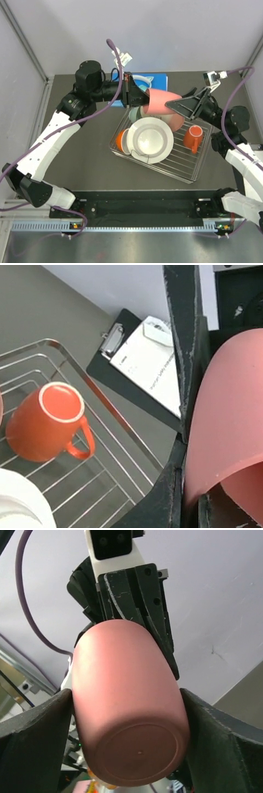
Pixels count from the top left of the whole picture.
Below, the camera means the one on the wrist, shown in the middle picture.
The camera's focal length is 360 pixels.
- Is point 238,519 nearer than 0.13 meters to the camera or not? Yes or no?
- Yes.
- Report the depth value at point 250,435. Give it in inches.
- 4 inches.
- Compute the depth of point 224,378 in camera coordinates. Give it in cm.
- 14 centimeters.
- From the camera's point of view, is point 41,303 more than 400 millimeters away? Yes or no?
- Yes.
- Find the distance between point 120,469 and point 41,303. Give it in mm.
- 340 millimeters.
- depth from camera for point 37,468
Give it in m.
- 0.54 meters.
